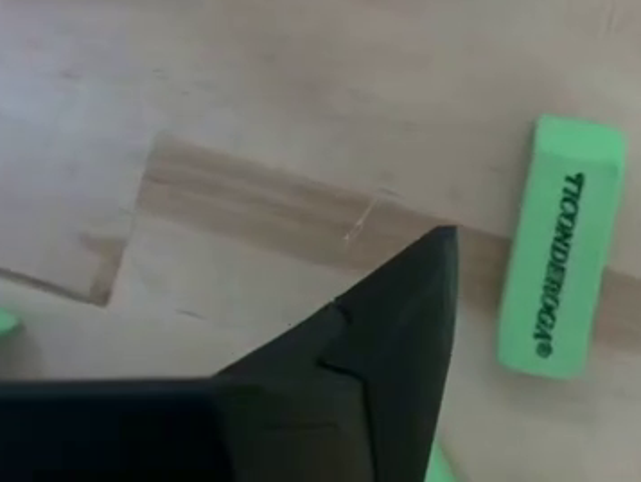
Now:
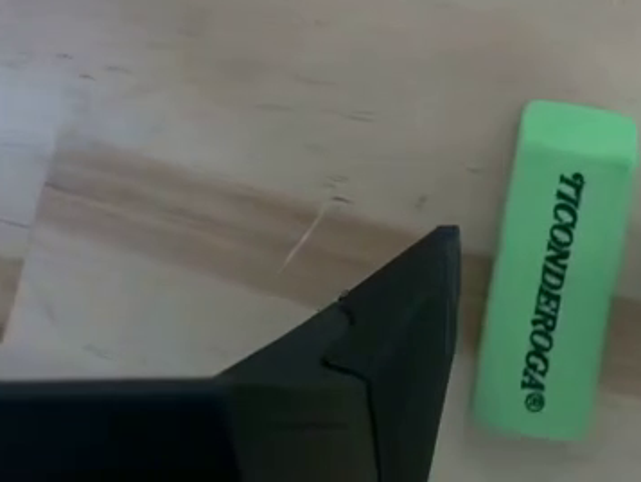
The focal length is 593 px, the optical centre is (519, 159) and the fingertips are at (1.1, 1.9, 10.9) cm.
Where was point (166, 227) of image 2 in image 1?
[246, 213]
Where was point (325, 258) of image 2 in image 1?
[378, 238]
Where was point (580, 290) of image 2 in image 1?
[580, 263]
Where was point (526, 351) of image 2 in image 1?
[538, 309]
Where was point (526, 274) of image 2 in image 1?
[538, 251]
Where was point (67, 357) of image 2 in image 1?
[162, 318]
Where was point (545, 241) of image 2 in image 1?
[553, 226]
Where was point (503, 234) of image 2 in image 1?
[520, 220]
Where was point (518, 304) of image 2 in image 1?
[531, 274]
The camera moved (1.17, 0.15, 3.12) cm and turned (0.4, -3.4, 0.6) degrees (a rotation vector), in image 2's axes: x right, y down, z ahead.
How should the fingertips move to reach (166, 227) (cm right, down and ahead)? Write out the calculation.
Same point in image 1: (246, 213)
Lens distortion: small
With the camera's turn undone = (246, 213) rotated by (-0.4, 3.4, -0.6) degrees = (288, 218)
Disparity in x = 288 − 166 = 122 px
Pixels from centre = 288 − 519 = -231 px
Depth = (focal length × move right − pixels from centre × move ahead) / disparity = (593 × 1.17 − (-231) × 3.12) / 122 = (693.81 − (-720.72)) / 122 = 1414.53 / 122 = 11.6 cm
Right of the camera = (x − centre x) × depth / focal length = (166 − 519) × 11.6 / 593 = -6.9 cm
Down from the camera = (y − centre y) × depth / focal length = (227 − 159) × 11.6 / 593 = 1.3 cm
From the fingertips = (right, down, depth) − fingertips = (-6.9, 1.3, 11.6) − (1.1, 1.9, 10.9) = (-8.0, -0.6, 0.7) cm
Is that point where the fingertips would close? no
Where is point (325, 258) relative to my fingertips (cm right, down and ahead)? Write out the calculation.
Same point in image 1: (378, 238)
Lens distortion: small
With the camera's turn undone = (378, 238) rotated by (-0.4, 3.4, -0.6) degrees = (415, 243)
Disparity in x = 415 − 325 = 90 px
Pixels from centre = 415 − 519 = -104 px
Depth = (focal length × move right − pixels from centre × move ahead) / disparity = (593 × 1.17 − (-104) × 3.12) / 90 = (693.81 − (-324.48)) / 90 = 1018.29 / 90 = 11.3 cm
Right of the camera = (x − centre x) × depth / focal length = (325 − 519) × 11.3 / 593 = -3.7 cm
Down from the camera = (y − centre y) × depth / focal length = (258 − 159) × 11.3 / 593 = 1.9 cm
From the fingertips = (right, down, depth) − fingertips = (-3.7, 1.9, 11.3) − (1.1, 1.9, 10.9) = (-4.8, 0.0, 0.4) cm
Is that point where the fingertips would close? maybe
